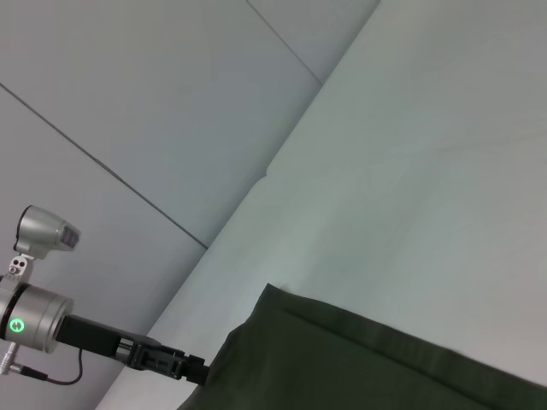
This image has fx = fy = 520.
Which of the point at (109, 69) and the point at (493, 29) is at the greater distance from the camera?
The point at (109, 69)
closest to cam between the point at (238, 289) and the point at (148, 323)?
The point at (238, 289)
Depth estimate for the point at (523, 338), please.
33.4 centimetres
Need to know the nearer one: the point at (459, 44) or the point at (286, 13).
The point at (459, 44)
